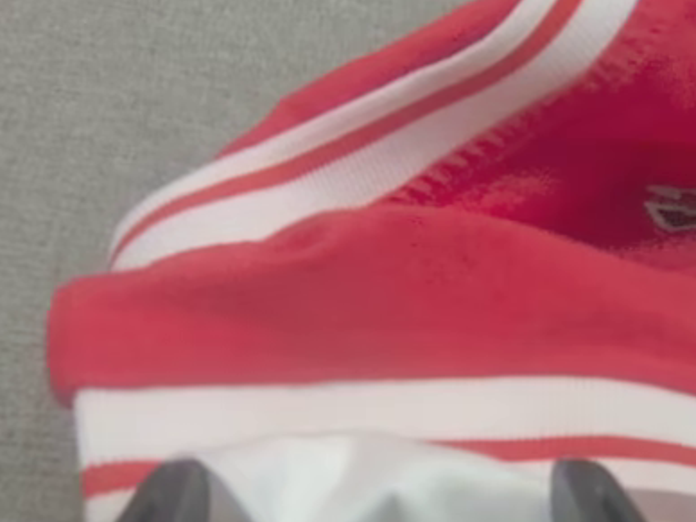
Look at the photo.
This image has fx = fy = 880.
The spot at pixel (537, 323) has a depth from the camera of 13.3 cm.
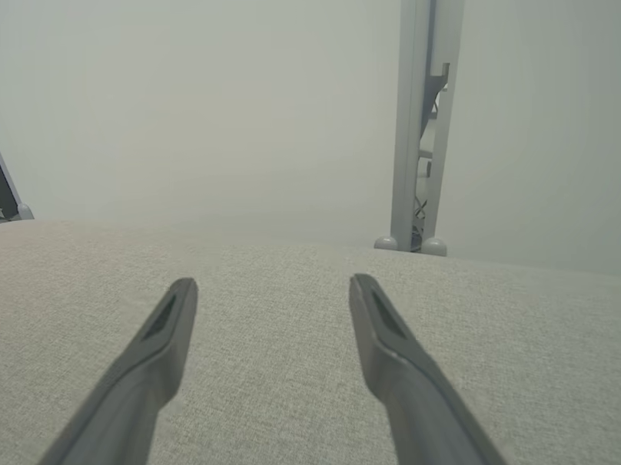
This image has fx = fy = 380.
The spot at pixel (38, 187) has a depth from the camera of 79.5 cm.
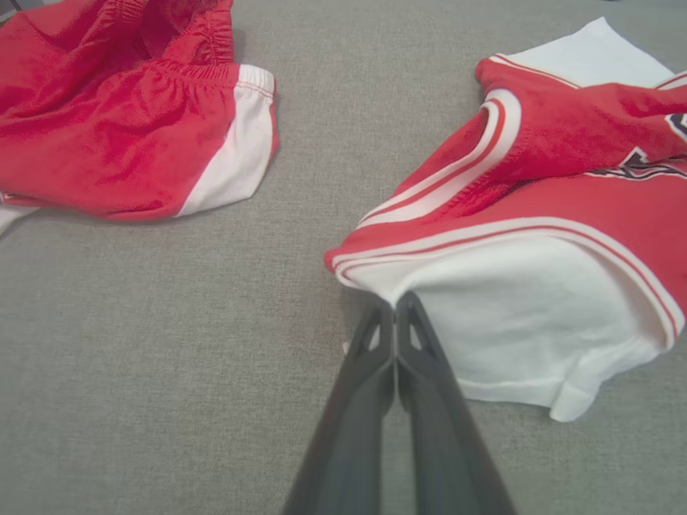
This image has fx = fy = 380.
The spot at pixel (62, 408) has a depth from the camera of 19.2 cm.
